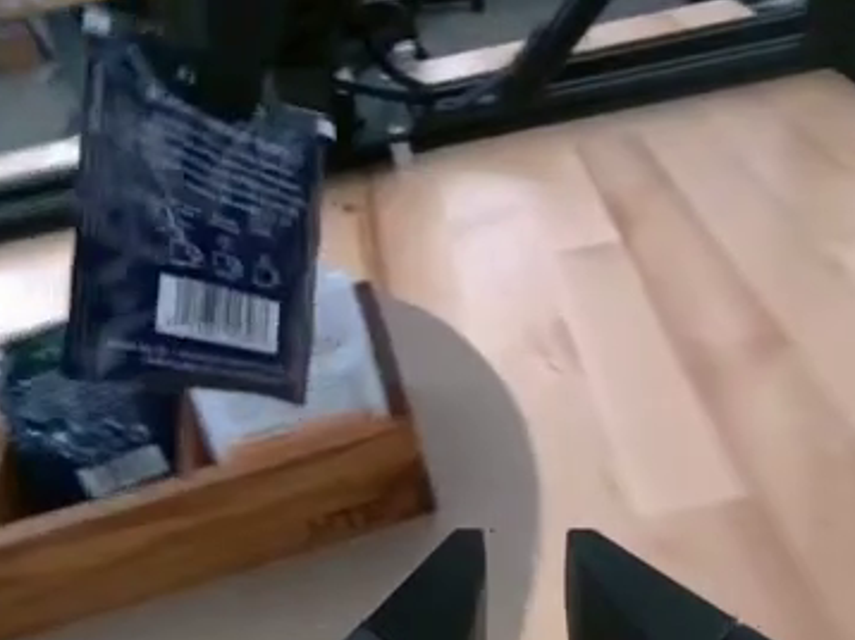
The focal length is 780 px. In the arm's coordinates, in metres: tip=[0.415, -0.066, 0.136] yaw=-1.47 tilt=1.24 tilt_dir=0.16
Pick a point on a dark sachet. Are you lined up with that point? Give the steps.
Dark sachet: pixel (80, 428)
Where the gripper would land if it went straight down: below the image
Offset right in the image ~ -0.169 m
Offset up in the image ~ 0.156 m
Image right, in the arm's axes = (cos(yaw), sin(yaw)) = (cos(-1.47), sin(-1.47)) = (0.101, -0.995)
Image up, in the arm's axes = (-sin(yaw), cos(yaw)) = (0.995, 0.101)
Move = offset right * image right + offset up * image up = -0.169 * (0.101, -0.995) + 0.156 * (0.995, 0.101) = (0.138, 0.184) m
Goal = tip + move = (0.415, -0.066) + (0.138, 0.184) = (0.553, 0.118) m
Distance to move = sqrt(0.138**2 + 0.184**2) = 0.230 m
Lined up (within 0.02 m)? 0.230 >= 0.02, so no
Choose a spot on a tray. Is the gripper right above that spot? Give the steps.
Tray: pixel (46, 536)
Where the gripper would land if it went straight down: below the image
Offset right in the image ~ -0.165 m
Offset up in the image ~ 0.107 m
Image right, in the arm's axes = (cos(yaw), sin(yaw)) = (cos(-1.47), sin(-1.47)) = (0.101, -0.995)
Image up, in the arm's axes = (-sin(yaw), cos(yaw)) = (0.995, 0.101)
Move = offset right * image right + offset up * image up = -0.165 * (0.101, -0.995) + 0.107 * (0.995, 0.101) = (0.090, 0.175) m
Goal = tip + move = (0.415, -0.066) + (0.090, 0.175) = (0.505, 0.109) m
Distance to move = sqrt(0.090**2 + 0.175**2) = 0.197 m
Lined up (within 0.02 m)? 0.197 >= 0.02, so no
